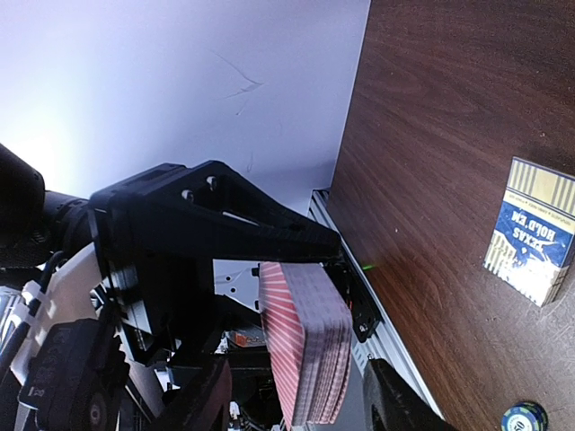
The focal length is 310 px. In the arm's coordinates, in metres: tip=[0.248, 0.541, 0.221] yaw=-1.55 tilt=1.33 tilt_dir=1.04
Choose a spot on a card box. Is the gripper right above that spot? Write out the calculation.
Card box: at (530, 229)
Spot straight below the gripper: (296, 376)
Error right in the picture ≈ -0.024 m, after correcting for the viewing angle (in raw pixels, the point is right of the landing spot)
Error up in the picture ≈ 0.050 m
Picture right, in the arm's axes = (cos(yaw), sin(yaw)) = (cos(-1.55), sin(-1.55)) = (0.021, -1.000)
Picture up, in the arm's axes = (-sin(yaw), cos(yaw)) = (1.000, 0.021)
Move = error right * picture right + error up * picture up = -0.024 * (0.021, -1.000) + 0.050 * (1.000, 0.021) = (0.049, 0.025) m
New position = tip + move = (0.248, 0.541) + (0.049, 0.025) = (0.297, 0.566) m
Distance to move = sqrt(0.049^2 + 0.025^2) = 0.055 m
Lined up (within 0.02 m)? 0.055 >= 0.02, so no
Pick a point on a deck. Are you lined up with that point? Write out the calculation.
Deck: at (305, 341)
Spot straight below the gripper: (296, 376)
Error right in the picture ≈ 0.012 m
Error up in the picture ≈ 0.017 m
Picture right, in the arm's axes = (cos(yaw), sin(yaw)) = (cos(-1.55), sin(-1.55)) = (0.021, -1.000)
Picture up, in the arm's axes = (-sin(yaw), cos(yaw)) = (1.000, 0.021)
Move = error right * picture right + error up * picture up = 0.012 * (0.021, -1.000) + 0.017 * (1.000, 0.021) = (0.017, -0.012) m
New position = tip + move = (0.248, 0.541) + (0.017, -0.012) = (0.265, 0.529) m
Distance to move = sqrt(0.017^2 + (-0.012)^2) = 0.021 m
Lined up (within 0.02 m)? 0.021 >= 0.02, so no
